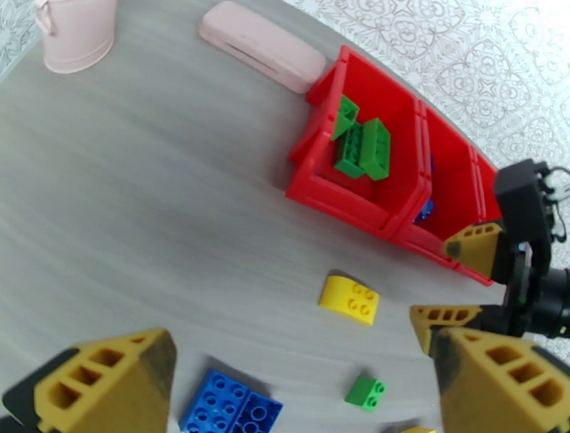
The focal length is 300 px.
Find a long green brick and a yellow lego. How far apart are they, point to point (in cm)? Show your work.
Long green brick: at (349, 144), depth ≈ 32.5 cm
Yellow lego: at (345, 296), depth ≈ 26.6 cm
Offset in the image plane ≈ 15.3 cm
Depth offset = 32.5 − 26.6 = 5.9 cm
Straight-line distance = √(offset in the image plane² + depth offset²) = √(15.3² + 5.9²) = 16.4 cm
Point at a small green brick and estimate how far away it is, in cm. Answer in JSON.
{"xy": [375, 154], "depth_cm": 30.1}
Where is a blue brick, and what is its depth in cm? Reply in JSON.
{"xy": [220, 397], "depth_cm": 18.3}
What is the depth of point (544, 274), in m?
0.159
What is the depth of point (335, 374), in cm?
25.3
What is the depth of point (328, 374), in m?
0.250
